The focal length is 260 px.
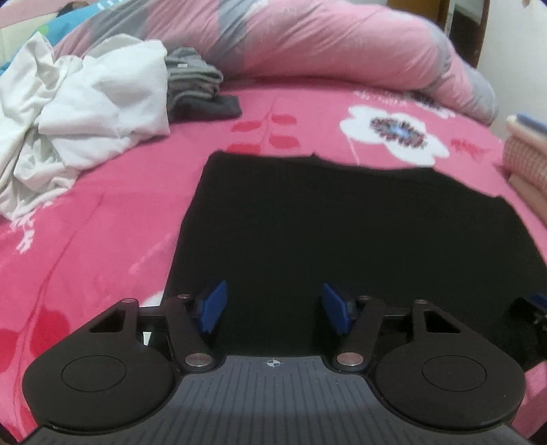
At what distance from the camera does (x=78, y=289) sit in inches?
6.05

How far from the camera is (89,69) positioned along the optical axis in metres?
0.28

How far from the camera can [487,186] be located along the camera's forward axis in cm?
34.7

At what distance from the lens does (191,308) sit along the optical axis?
0.313 feet

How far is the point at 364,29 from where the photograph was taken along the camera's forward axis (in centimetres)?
45.2

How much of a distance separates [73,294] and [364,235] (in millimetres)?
255

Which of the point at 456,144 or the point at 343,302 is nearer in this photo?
the point at 343,302

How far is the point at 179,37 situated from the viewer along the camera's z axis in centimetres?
39.3

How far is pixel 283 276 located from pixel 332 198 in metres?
0.11

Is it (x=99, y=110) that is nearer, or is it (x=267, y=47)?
(x=99, y=110)

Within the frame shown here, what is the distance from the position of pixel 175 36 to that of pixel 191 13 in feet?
0.20

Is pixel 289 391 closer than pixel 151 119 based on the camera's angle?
Yes

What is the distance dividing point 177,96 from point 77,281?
1.065ft

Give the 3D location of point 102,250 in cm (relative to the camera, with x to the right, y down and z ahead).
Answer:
(-14.9, 2.3, 18.4)

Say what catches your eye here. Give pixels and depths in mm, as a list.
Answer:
- pink flowered bed sheet [102, 239]: 192 mm
- black garment [307, 222]: 225 mm

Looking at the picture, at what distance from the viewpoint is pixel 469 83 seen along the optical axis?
62.9cm

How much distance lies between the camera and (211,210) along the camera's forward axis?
22.3cm

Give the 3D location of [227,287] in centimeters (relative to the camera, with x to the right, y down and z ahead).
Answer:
(-3.2, 4.5, 17.2)
